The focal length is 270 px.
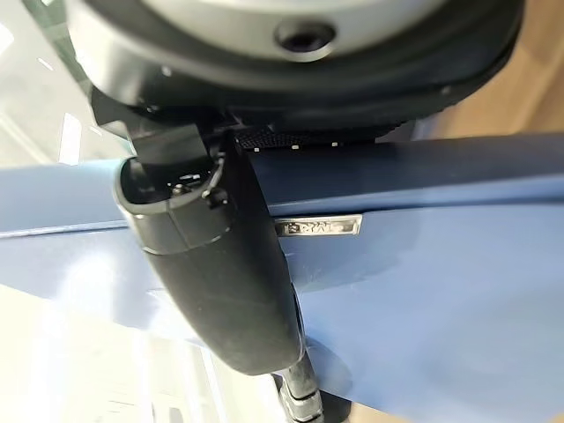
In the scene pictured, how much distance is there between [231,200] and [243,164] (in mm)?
11

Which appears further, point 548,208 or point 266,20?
point 548,208

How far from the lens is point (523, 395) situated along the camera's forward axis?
7.07 inches

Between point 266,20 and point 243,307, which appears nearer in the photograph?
point 266,20

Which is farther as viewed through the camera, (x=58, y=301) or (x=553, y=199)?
(x=58, y=301)

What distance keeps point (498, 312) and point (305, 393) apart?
0.12 m

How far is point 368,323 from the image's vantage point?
0.466 ft

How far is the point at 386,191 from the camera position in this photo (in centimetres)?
9.0

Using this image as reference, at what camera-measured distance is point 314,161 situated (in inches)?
3.94

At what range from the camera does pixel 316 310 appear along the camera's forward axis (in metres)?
0.14

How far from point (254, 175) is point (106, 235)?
76mm

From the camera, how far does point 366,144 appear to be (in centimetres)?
10.3

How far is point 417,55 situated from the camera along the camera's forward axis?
47 millimetres

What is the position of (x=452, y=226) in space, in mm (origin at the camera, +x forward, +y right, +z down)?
(99, 64, 2)

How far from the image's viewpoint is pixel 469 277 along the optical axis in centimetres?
11.5

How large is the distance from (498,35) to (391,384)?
20.4cm

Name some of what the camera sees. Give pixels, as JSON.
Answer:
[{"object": "small metal plate", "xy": [319, 227]}]

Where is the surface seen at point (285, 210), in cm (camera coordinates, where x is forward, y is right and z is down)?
(9.1, 0.2, -0.4)
